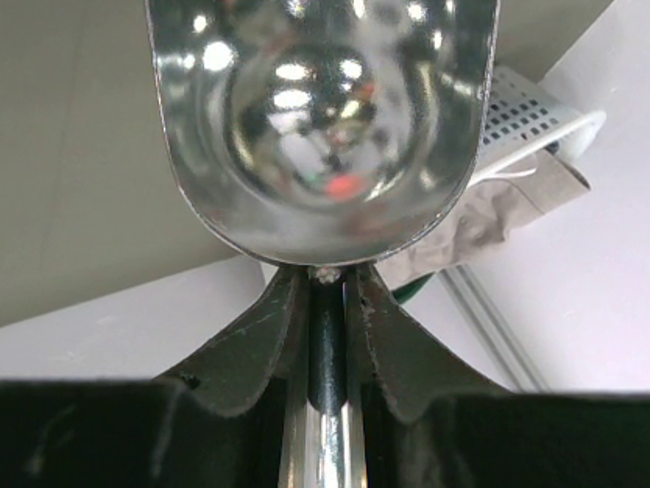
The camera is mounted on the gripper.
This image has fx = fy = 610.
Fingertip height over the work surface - 0.191 meters
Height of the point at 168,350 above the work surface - 0.059 meters
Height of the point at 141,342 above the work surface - 0.043 meters
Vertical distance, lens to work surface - 0.230 meters
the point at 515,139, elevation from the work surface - 0.089 meters
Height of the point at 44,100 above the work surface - 0.000 meters
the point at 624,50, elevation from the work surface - 0.043 meters
